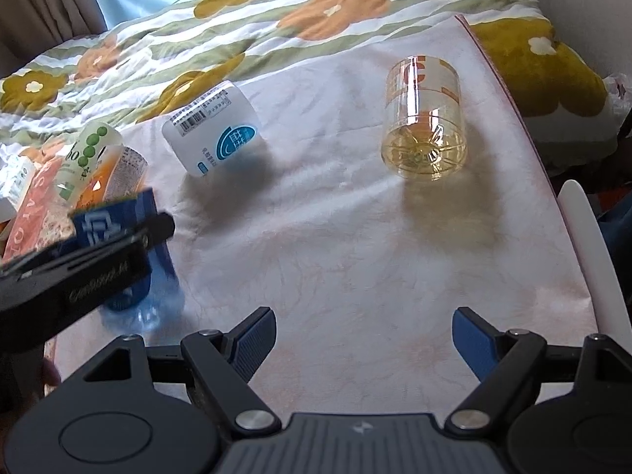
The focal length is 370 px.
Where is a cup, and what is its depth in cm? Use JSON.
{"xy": [424, 122], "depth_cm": 22.6}
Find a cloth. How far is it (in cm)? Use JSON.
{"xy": [357, 244], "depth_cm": 25.0}
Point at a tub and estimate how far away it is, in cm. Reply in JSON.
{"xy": [212, 129], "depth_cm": 27.6}
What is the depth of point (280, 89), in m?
0.36
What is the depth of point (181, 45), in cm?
87.8
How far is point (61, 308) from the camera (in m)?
0.10
